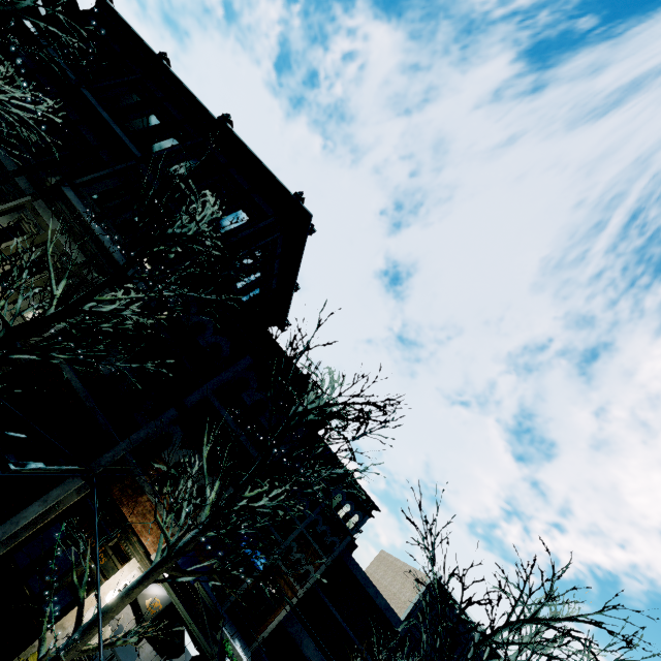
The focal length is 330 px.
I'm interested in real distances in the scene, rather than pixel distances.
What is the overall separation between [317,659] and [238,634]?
6657 millimetres

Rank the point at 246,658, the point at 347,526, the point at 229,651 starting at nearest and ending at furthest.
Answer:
the point at 229,651 < the point at 246,658 < the point at 347,526

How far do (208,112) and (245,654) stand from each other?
97.3 ft

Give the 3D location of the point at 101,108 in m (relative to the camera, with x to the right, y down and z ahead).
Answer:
(-9.71, -9.41, 14.03)

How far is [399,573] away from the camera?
111 feet

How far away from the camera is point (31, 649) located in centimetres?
770

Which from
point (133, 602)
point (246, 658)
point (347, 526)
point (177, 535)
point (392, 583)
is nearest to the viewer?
point (177, 535)

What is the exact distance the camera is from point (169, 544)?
6.30m

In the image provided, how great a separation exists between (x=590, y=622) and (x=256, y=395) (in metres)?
9.20

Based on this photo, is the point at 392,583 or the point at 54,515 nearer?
the point at 54,515

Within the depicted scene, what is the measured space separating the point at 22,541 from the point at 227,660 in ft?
44.2

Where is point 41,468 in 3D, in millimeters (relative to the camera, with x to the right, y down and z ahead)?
(-6254, 2987, 7160)

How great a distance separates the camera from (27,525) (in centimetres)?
853

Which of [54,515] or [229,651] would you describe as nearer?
[54,515]

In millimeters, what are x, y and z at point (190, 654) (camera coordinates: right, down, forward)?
(-6543, 15139, 15453)

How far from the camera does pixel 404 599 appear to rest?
2989cm

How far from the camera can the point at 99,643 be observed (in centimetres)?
268

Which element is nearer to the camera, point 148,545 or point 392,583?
point 148,545

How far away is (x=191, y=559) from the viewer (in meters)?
9.00

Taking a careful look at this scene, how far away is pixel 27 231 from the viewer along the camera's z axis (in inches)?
443

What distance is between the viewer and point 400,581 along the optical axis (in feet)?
107

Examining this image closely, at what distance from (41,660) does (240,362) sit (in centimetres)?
746

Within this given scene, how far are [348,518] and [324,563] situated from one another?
3.54 m
